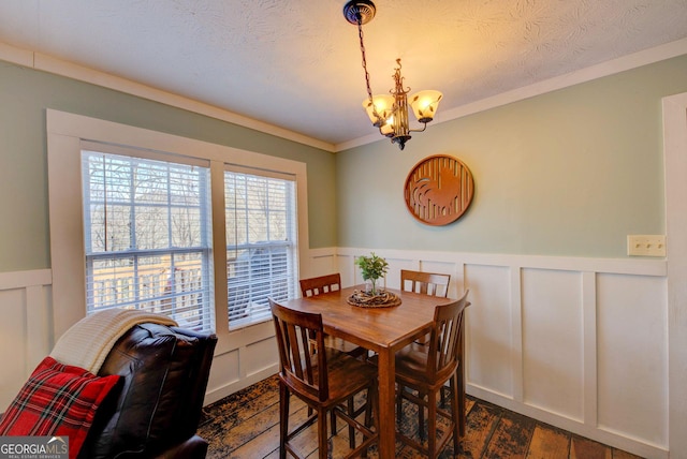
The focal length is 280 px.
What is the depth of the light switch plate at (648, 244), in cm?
166.1
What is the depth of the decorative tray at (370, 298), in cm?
196.8
